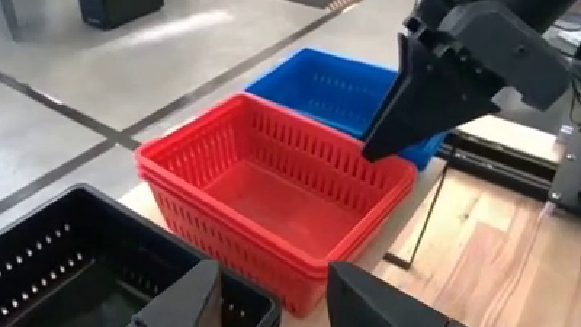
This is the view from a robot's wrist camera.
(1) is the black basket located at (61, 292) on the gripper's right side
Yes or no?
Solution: No.
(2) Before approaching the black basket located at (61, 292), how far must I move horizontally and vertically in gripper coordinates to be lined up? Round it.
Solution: 0.12m left, 0.10m down.
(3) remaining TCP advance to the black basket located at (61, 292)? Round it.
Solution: 0.17m forward.
